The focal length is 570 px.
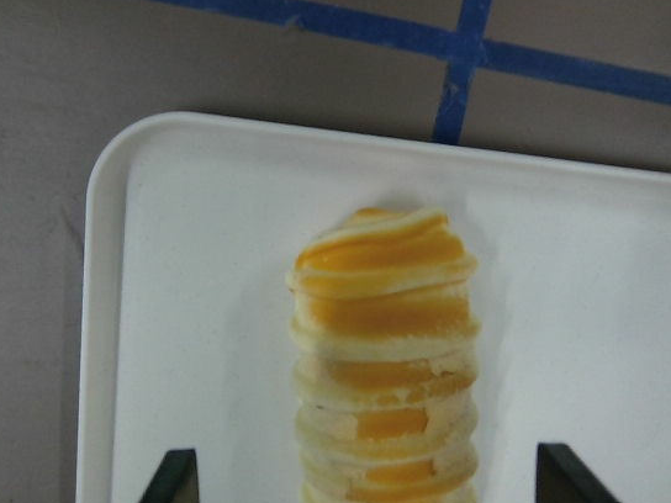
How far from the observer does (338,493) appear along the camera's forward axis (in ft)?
0.636

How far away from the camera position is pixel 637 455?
24.1 cm

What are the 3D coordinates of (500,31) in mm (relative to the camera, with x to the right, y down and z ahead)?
(58, -77, 203)

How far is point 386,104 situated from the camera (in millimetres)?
207

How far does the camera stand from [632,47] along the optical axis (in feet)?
0.676

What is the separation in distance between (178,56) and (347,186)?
2.97 inches

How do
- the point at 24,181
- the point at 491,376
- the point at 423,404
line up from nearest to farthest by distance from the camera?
the point at 423,404
the point at 24,181
the point at 491,376

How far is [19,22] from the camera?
19.5 centimetres

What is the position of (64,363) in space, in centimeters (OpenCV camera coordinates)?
(-10.8, 4.5, 22.5)

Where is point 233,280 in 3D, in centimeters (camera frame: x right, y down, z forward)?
(-3.9, 1.1, 21.7)

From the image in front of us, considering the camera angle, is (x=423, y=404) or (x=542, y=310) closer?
(x=423, y=404)

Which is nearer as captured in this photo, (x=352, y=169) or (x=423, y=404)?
(x=423, y=404)

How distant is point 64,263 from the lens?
21.6 cm

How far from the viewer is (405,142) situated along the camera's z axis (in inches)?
7.95

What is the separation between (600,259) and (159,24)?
0.183 m

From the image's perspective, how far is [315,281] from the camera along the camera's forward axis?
184mm

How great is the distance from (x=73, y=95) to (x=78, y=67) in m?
0.010

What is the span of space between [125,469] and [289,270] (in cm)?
10.9

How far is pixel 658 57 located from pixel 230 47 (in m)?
0.152

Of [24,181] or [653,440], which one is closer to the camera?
[24,181]

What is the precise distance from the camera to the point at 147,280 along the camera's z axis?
21.6 centimetres

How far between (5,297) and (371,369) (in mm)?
145

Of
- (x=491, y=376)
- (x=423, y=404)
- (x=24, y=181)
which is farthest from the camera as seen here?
(x=491, y=376)
